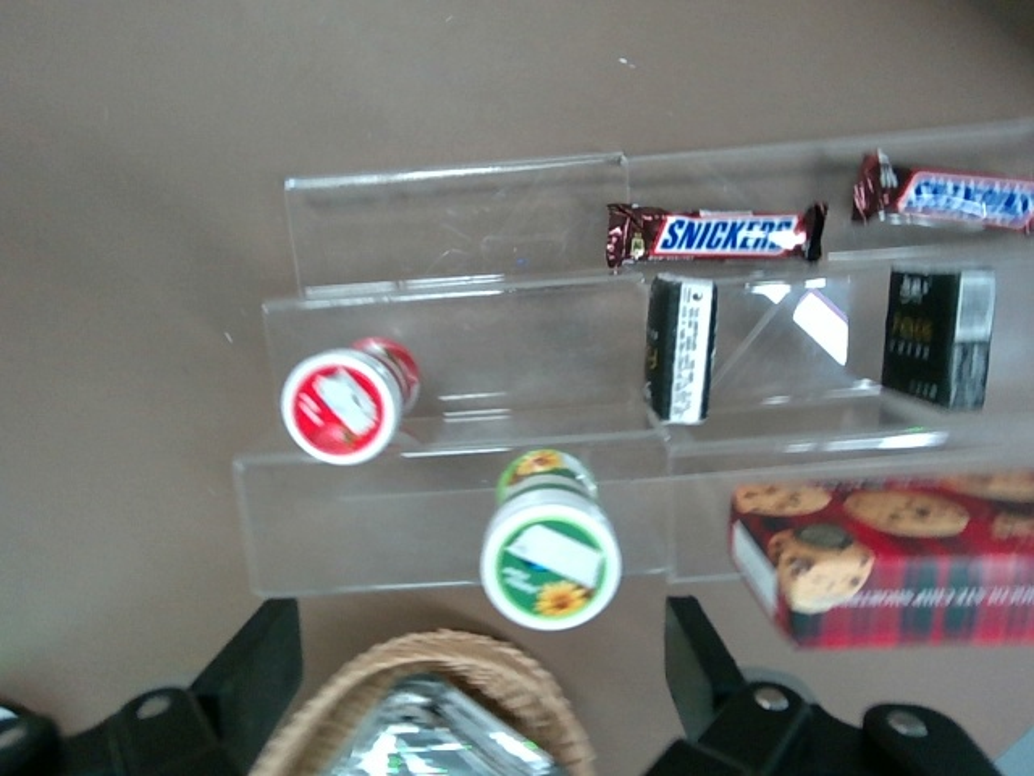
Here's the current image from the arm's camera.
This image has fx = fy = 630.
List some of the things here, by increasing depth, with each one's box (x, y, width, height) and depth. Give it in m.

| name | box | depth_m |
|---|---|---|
| red plaid cookie box | [730, 470, 304, 178] | 0.242 |
| white green round container | [480, 449, 142, 181] | 0.246 |
| white red round container | [281, 338, 139, 128] | 0.297 |
| small black box | [646, 273, 71, 151] | 0.318 |
| small black box | [882, 268, 113, 141] | 0.325 |
| Snickers candy bar | [853, 152, 181, 82] | 0.397 |
| Snickers candy bar | [606, 202, 221, 66] | 0.410 |
| clear plastic tiered rack | [234, 121, 800, 476] | 0.453 |
| wicker basket | [250, 630, 345, 146] | 0.480 |

